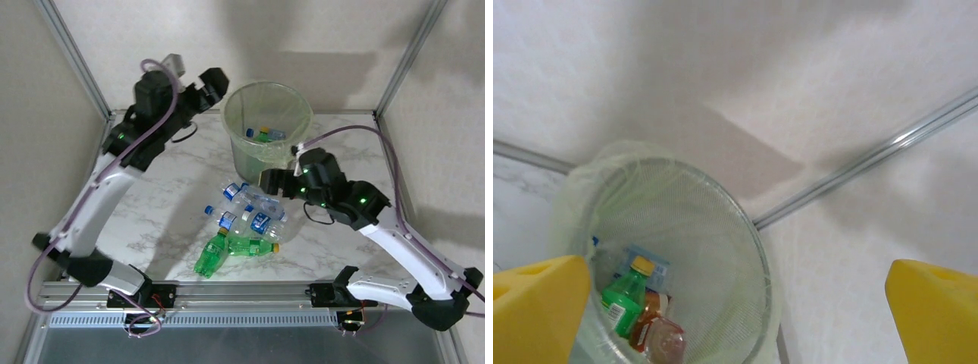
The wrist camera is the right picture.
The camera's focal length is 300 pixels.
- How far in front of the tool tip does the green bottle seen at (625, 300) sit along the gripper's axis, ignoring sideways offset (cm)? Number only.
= 18.6
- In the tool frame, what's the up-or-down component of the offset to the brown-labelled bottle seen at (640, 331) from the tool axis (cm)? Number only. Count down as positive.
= 27.3
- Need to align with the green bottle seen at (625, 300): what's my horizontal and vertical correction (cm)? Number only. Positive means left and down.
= [14.5, 25.1]
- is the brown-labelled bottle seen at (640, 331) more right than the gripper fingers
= No
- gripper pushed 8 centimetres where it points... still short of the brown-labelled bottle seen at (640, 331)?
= Yes
